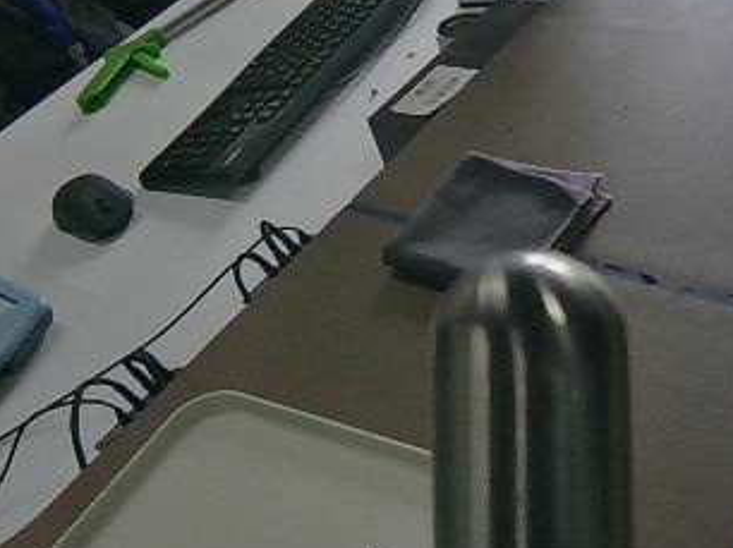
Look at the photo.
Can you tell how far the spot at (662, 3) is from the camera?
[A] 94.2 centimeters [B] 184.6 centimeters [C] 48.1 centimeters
A
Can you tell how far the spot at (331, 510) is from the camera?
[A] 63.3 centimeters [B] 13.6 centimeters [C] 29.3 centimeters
A
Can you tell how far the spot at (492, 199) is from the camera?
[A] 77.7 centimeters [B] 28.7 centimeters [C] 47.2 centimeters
A
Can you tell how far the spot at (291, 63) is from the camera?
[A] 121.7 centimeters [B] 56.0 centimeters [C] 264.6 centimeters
A
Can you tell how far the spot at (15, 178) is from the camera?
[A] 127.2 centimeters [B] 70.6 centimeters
A
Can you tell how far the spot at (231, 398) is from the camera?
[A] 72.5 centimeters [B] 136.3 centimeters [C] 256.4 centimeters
A
